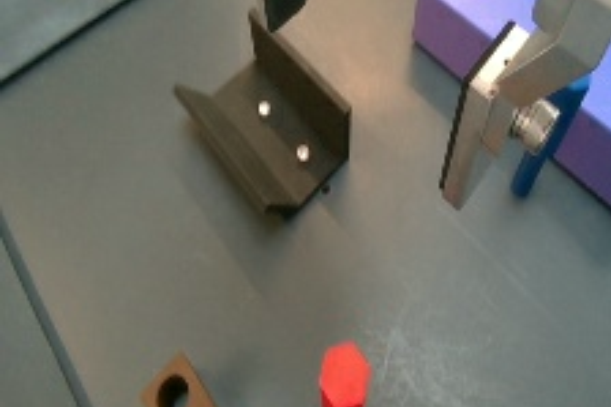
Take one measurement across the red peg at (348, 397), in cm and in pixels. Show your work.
Actual size ≈ 2.1 cm
Edges: (320, 397), (366, 397)
Apparent size = 366 - 320 = 46 px
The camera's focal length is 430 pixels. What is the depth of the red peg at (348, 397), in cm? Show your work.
Depth = focal length * actual size / apparent size = 430 * 2.1 / 46 = 19.6 cm
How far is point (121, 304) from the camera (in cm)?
30.6
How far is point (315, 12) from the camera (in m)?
0.438
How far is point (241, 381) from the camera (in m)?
0.284
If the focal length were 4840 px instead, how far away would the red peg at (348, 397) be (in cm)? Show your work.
Depth = focal length * actual size / apparent size = 4840 * 2.1 / 46 = 221.0 cm
